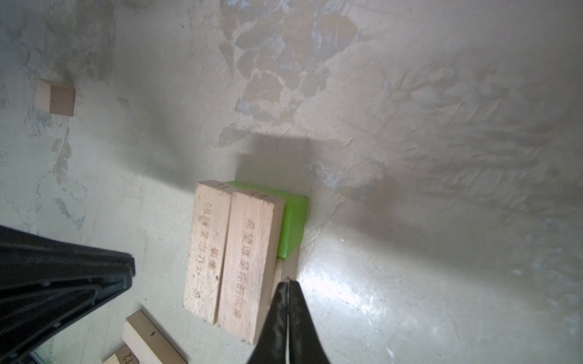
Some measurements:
> When you look at this picture and think about how far things are from the camera, which would you say is nearer, point (227, 241) or the small tan block seen at (57, 98)?
Point (227, 241).
> Does point (490, 237) lie farther from the camera than point (142, 89)? (Y/N)
N.
> Tell me if point (331, 169) is nearer to the camera than 9 inches. (Y/N)
Y.
> Give the depth of point (466, 342) relative to the camera.
4.3 inches.
> What's the camera depth reading for point (453, 315)?
4.4 inches.
> What's the camera's distance to point (150, 349)?
7.6 inches.
